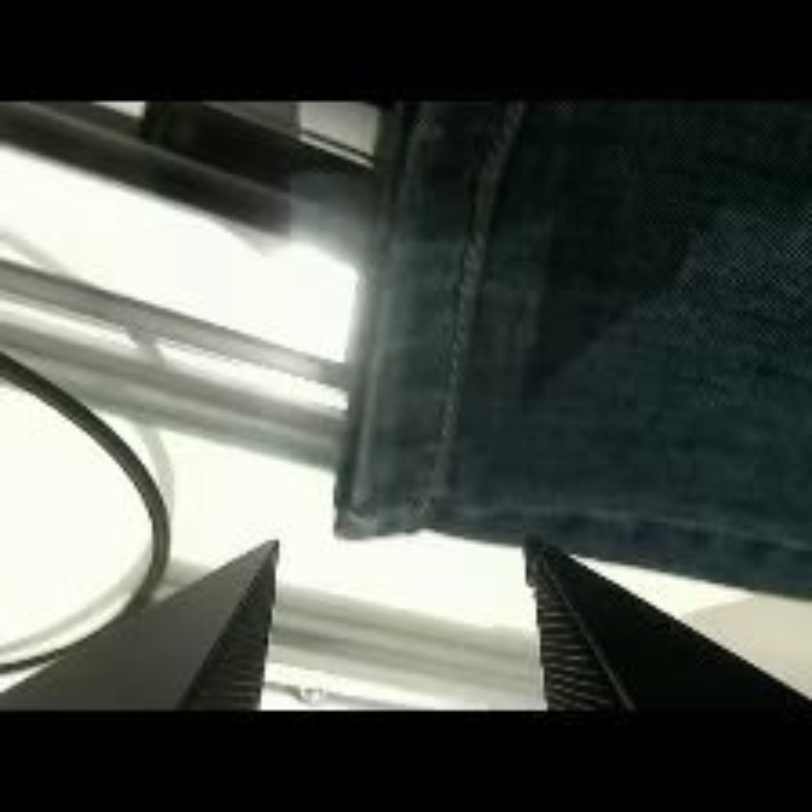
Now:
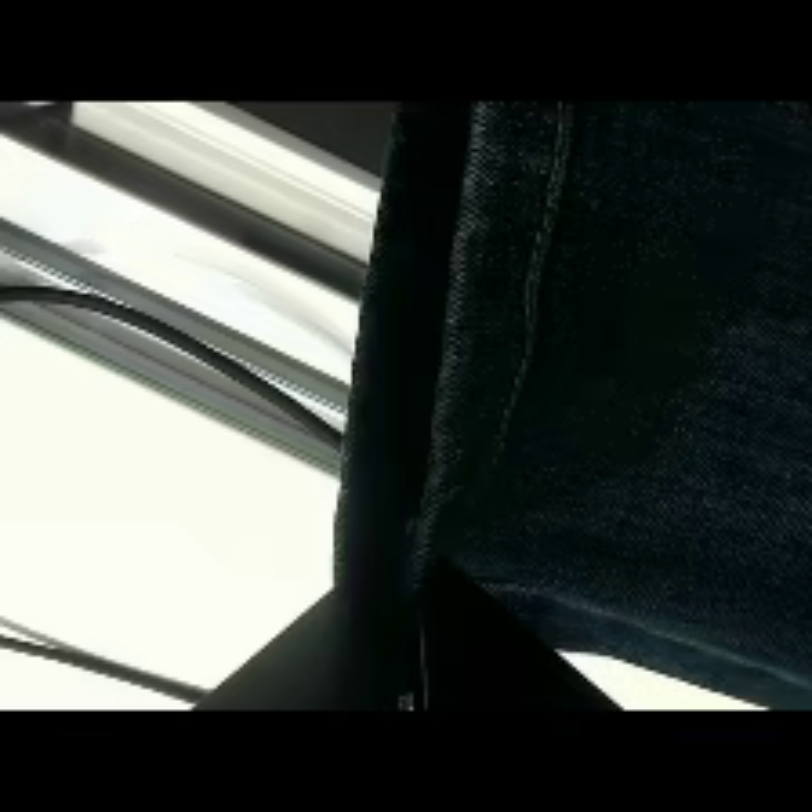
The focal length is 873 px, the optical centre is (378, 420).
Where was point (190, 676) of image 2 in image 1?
out of view
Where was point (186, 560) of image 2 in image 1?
out of view
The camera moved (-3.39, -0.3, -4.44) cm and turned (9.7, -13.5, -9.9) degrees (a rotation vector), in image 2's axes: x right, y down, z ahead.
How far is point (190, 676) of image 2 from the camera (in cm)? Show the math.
Match in image 1: out of view, so can't triangulate
Depth ≈ 32.6 cm
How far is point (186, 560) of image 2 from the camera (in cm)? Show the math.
Match in image 1: out of view, so can't triangulate
Depth ≈ 30.1 cm
